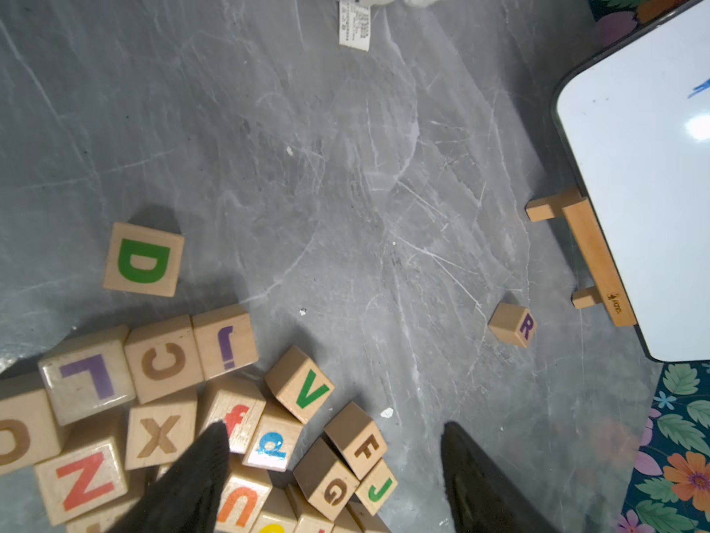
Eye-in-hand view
What's the left/right, up/down, in/out move that gets the jaws onto the whiteboard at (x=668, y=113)? Answer: Right: 26.2 cm, up: 8.4 cm, forward: 20.0 cm
